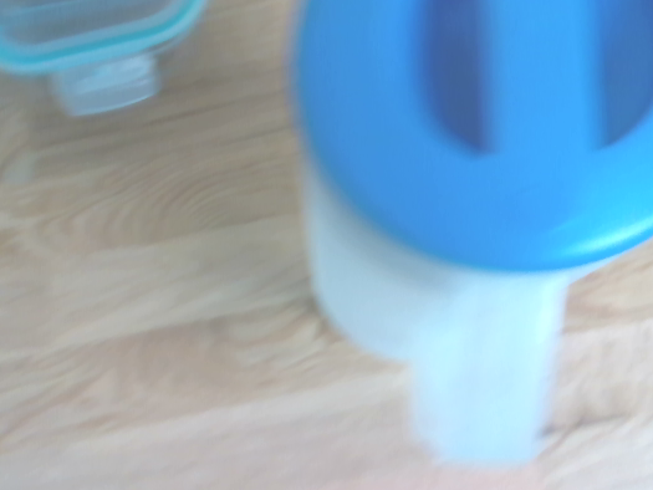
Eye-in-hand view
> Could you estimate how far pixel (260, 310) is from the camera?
43.0 centimeters
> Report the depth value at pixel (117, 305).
42.8 centimeters
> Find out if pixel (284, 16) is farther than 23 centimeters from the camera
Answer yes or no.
Yes
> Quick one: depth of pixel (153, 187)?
44.7 centimeters
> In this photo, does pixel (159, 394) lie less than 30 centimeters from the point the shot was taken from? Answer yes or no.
No
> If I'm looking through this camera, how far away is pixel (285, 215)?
44.4 centimeters
